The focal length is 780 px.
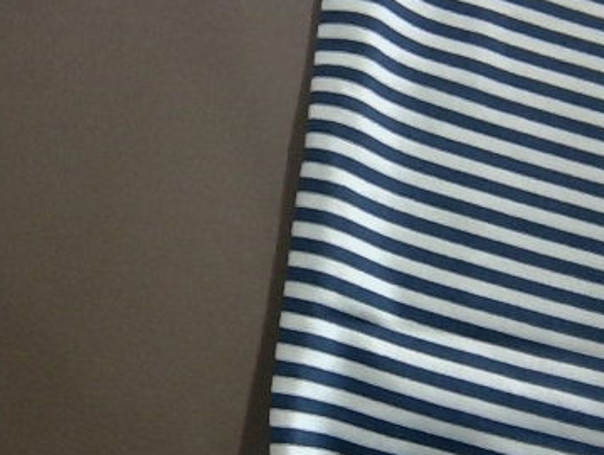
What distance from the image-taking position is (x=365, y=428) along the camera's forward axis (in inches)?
6.43

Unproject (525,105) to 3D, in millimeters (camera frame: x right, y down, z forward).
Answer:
(51, -28, 182)

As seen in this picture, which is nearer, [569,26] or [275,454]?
[275,454]

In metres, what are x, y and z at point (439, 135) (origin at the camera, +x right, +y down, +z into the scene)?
(0.031, -0.021, 0.178)

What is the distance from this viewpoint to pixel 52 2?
0.539 ft

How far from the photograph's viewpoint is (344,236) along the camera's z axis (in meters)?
0.167

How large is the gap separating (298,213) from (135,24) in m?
0.054

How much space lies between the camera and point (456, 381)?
6.59 inches

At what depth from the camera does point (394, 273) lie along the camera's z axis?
0.559 feet

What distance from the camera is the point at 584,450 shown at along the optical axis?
173 millimetres

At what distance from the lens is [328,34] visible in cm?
17.4

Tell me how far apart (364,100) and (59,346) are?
8.3cm

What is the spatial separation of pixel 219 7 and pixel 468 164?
6.5cm

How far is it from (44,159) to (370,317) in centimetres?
7.6

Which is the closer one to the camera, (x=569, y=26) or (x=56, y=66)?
(x=56, y=66)

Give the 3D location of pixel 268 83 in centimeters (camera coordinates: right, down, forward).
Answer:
(-0.7, -3.1, 17.0)

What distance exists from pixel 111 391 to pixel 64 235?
0.110 ft

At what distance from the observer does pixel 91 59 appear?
0.164 metres

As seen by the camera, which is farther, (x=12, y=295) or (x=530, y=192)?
(x=530, y=192)

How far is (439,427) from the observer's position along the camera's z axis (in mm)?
166

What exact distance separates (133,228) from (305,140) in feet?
0.136
